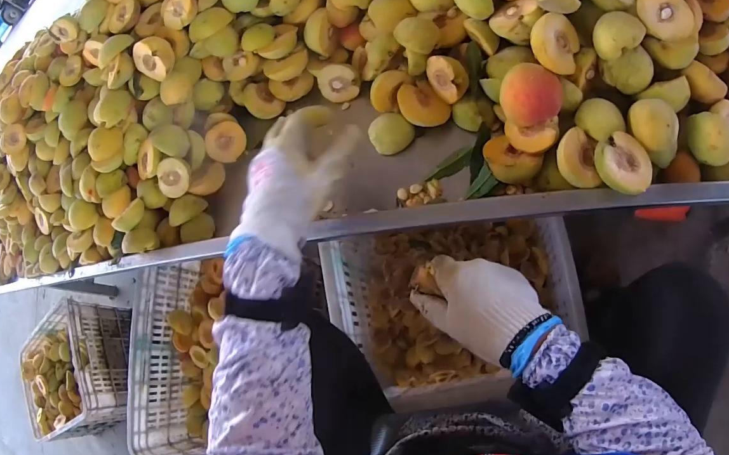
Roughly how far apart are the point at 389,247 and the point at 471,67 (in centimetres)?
45.4

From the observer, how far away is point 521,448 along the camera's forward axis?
32.7cm

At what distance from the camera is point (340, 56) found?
1.687ft

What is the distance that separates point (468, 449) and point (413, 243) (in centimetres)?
43.8

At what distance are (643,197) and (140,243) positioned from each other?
61.9cm

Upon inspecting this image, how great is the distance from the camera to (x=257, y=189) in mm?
329

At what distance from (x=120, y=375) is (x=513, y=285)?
107.8 centimetres

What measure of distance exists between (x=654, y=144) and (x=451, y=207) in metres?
0.219

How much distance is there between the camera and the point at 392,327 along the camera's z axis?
679 mm

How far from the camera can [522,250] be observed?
2.141 ft

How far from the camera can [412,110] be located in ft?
1.449

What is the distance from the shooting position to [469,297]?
0.327 m

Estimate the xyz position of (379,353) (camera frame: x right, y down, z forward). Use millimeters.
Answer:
(26, 216, 646)

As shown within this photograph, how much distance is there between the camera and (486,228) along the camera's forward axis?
695mm

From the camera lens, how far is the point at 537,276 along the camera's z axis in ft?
2.084

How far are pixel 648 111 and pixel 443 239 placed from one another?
0.440 meters

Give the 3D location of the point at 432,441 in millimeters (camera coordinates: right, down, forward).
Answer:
(70, 215, 349)

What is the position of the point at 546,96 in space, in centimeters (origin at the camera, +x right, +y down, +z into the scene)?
(17.1, -12.9, 33.0)
